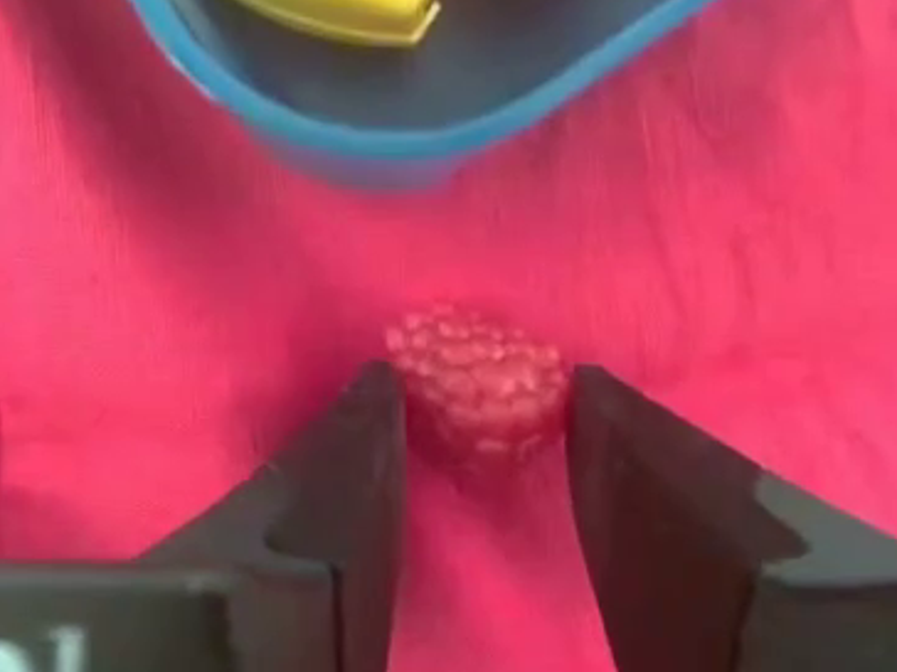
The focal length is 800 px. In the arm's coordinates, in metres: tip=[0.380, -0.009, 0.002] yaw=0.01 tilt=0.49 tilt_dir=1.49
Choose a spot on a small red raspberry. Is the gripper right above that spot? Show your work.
Small red raspberry: at (476, 382)
Going straight down, the gripper lands at: (477, 423)
Offset right in the image ≈ 0.000 m
Offset up in the image ≈ 0.006 m
Image right, in the arm's axes = (cos(yaw), sin(yaw)) = (cos(0.01), sin(0.01)) = (1.000, 0.010)
Image up, in the arm's axes = (-sin(yaw), cos(yaw)) = (-0.010, 1.000)
Move = offset right * image right + offset up * image up = 0.000 * (1.000, 0.010) + 0.006 * (-0.010, 1.000) = (0.000, 0.006) m
New position = tip + move = (0.380, -0.009) + (0.000, 0.006) = (0.380, -0.003) m
Distance to move = sqrt(0.000^2 + 0.006^2) = 0.006 m
Lined up (within 0.02 m)? 0.006 < 0.02, so yes
